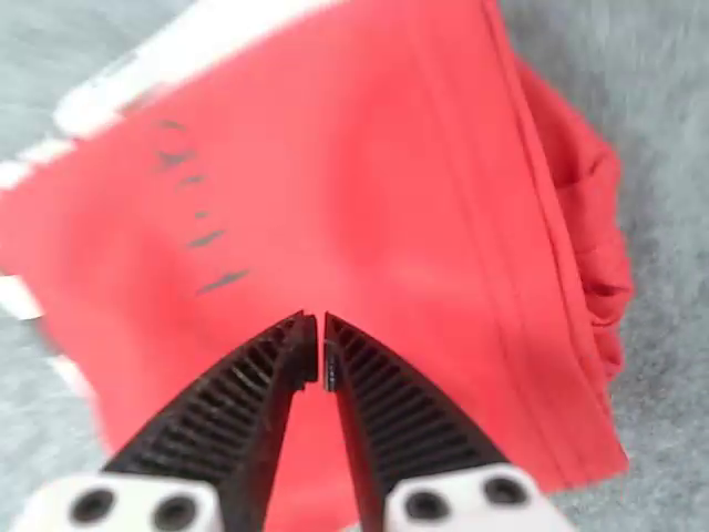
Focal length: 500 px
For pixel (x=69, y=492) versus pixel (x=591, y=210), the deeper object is pixel (x=591, y=210).
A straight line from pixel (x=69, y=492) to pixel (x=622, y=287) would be 13.1cm long.
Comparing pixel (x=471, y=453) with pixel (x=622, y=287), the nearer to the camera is pixel (x=471, y=453).
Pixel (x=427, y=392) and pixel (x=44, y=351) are 16.3cm apart.
